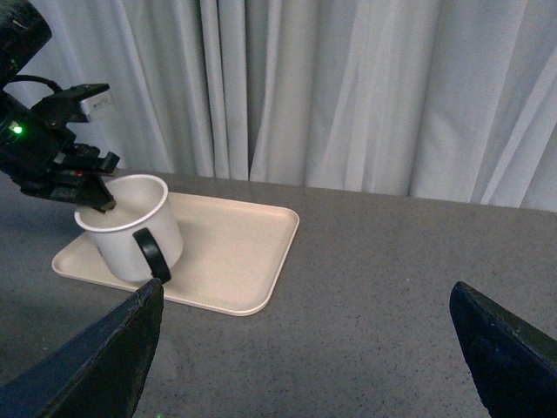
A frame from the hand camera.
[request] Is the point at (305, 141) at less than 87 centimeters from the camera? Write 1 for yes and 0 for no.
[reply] 1
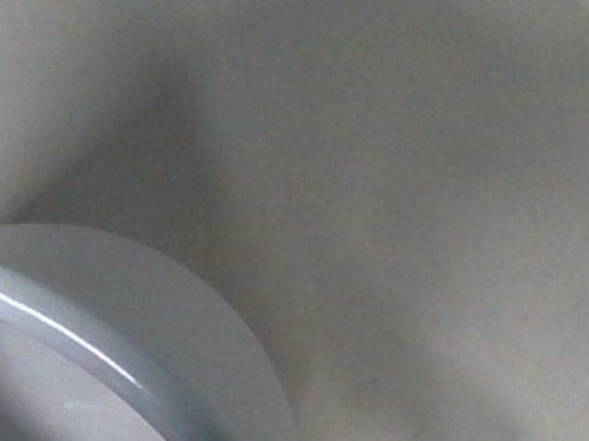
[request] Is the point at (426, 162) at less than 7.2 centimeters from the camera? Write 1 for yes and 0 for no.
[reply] 0
